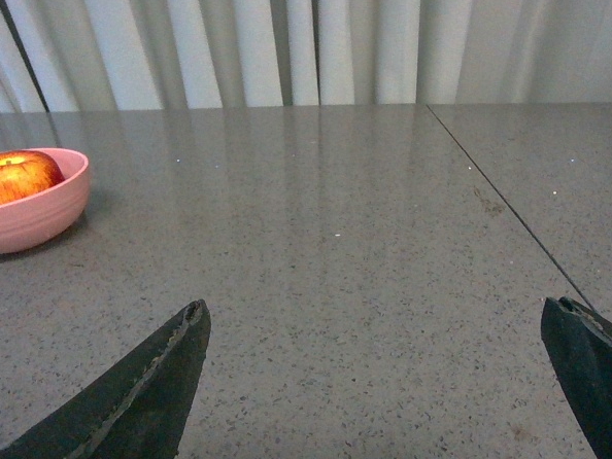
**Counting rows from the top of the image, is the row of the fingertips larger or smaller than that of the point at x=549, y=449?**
smaller

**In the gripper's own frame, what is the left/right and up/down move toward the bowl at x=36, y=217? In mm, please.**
235 millimeters to the left, 88 millimeters down

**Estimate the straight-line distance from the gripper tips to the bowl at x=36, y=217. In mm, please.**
318 millimeters

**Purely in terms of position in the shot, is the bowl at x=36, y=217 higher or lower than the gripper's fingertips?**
higher

